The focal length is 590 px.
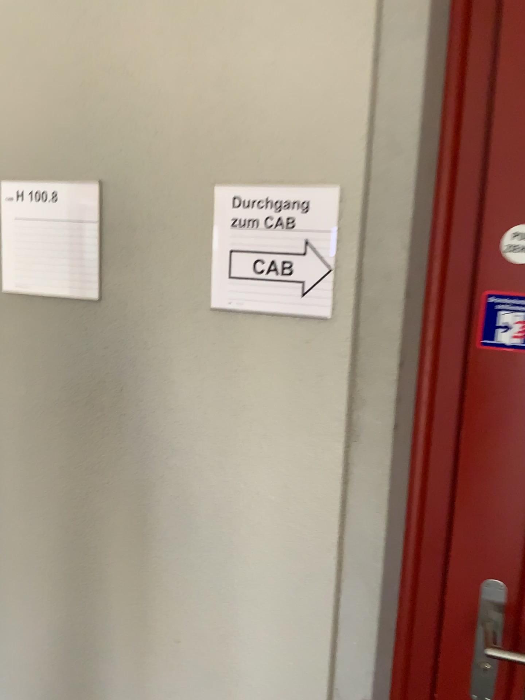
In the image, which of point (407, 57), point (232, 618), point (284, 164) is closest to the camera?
point (407, 57)

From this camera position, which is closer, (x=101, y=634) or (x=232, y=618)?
(x=232, y=618)

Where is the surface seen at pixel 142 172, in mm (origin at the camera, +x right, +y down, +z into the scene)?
(-208, -296, 1021)

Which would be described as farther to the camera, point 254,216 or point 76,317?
point 76,317

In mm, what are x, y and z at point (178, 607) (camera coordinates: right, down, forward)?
(-158, 501, 1109)

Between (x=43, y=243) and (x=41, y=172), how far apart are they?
0.13 meters

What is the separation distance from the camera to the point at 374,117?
862 mm

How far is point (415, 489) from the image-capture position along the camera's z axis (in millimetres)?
1011

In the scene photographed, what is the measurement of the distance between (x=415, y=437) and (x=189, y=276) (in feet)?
1.57

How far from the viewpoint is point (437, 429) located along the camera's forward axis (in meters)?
1.00

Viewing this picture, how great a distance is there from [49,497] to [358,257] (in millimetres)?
767

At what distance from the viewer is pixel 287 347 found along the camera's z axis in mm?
980

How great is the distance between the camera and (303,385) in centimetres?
98

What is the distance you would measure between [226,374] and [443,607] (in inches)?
21.7

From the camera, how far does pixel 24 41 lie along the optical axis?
3.48 ft

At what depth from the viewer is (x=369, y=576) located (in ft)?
3.08

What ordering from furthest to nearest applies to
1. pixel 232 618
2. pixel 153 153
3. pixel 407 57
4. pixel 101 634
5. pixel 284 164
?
1. pixel 101 634
2. pixel 232 618
3. pixel 153 153
4. pixel 284 164
5. pixel 407 57

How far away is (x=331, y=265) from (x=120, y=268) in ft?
1.27

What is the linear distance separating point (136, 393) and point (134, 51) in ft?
1.95

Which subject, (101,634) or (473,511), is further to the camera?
(101,634)

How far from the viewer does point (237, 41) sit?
0.94 meters

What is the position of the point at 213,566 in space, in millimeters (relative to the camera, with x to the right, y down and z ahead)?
(-88, 411, 1076)

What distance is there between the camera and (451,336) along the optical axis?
968mm
